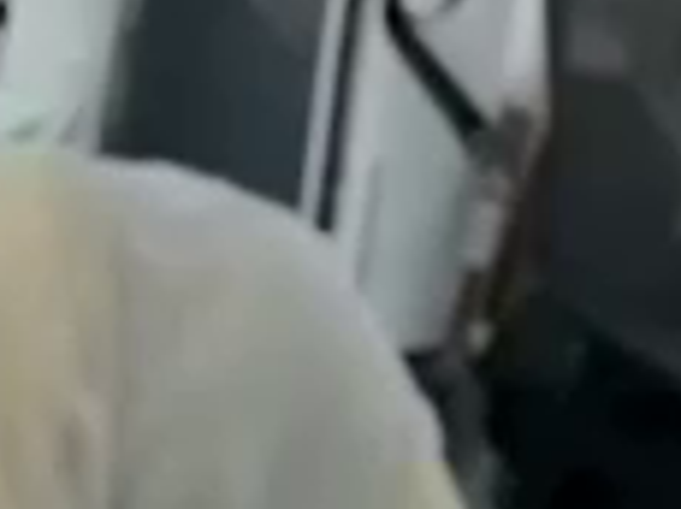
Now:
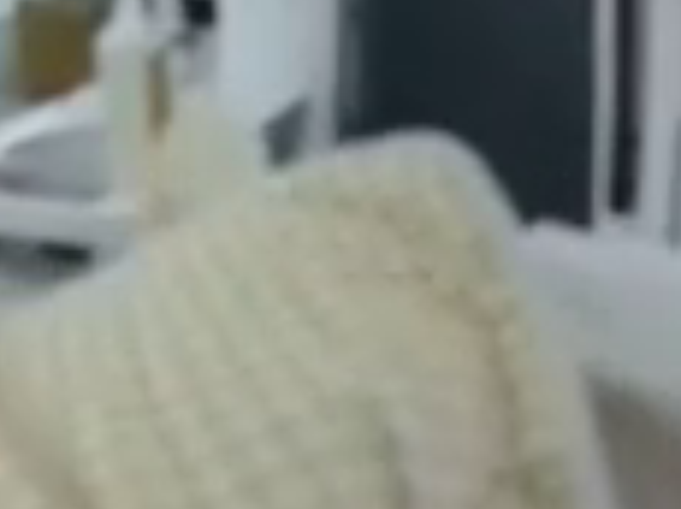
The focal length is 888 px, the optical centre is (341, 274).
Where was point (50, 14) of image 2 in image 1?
out of view
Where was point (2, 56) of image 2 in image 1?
out of view
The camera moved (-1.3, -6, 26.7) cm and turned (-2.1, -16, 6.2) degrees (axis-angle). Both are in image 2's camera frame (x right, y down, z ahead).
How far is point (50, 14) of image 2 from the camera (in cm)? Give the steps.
In image 1: out of view, so can't triangulate
Estimated depth ≈ 465.2 cm
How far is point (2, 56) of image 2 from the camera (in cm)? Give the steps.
In image 1: out of view, so can't triangulate
Estimated depth ≈ 507.7 cm
